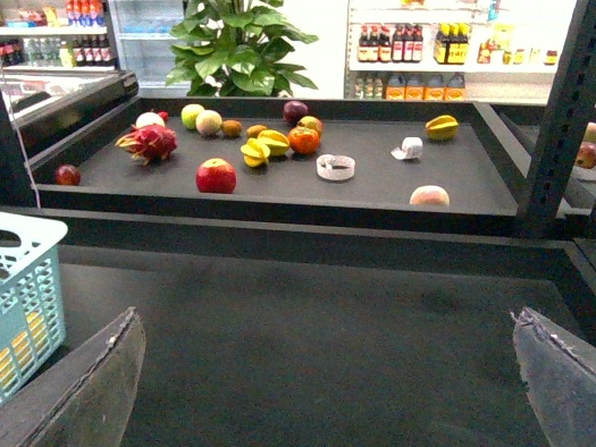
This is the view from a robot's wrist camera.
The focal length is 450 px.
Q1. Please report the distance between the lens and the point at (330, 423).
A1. 56.2 centimeters

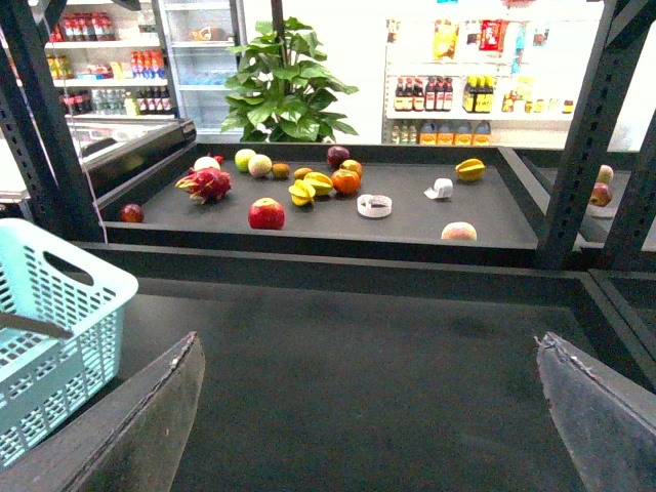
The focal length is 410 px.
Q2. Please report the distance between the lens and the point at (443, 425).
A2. 57.0 centimeters

